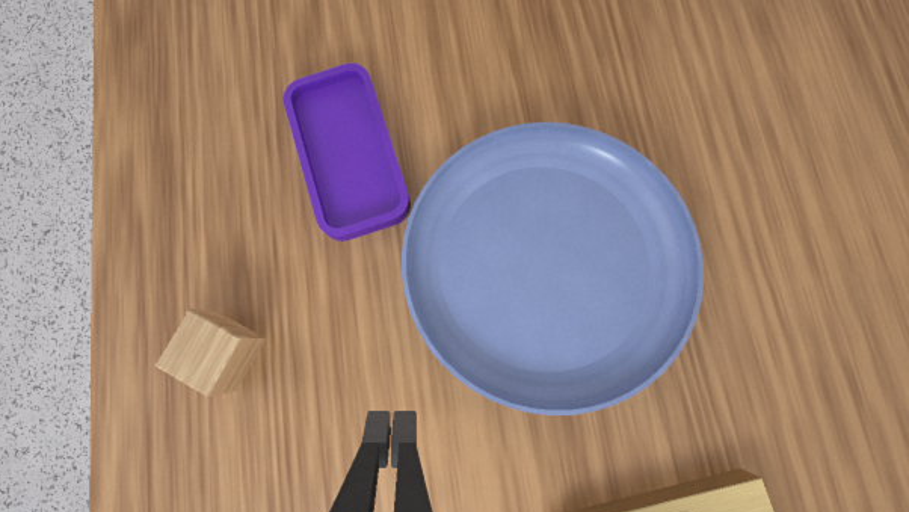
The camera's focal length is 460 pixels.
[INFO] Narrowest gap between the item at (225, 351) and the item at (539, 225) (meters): 0.087 m
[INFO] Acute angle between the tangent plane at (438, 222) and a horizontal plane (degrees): 24 degrees
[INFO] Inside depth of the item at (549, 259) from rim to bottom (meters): 0.017 m
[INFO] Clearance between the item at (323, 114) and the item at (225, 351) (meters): 0.070 m
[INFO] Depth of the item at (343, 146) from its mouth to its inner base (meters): 0.009 m
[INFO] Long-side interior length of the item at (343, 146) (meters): 0.096 m
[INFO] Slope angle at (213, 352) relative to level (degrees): 0 degrees
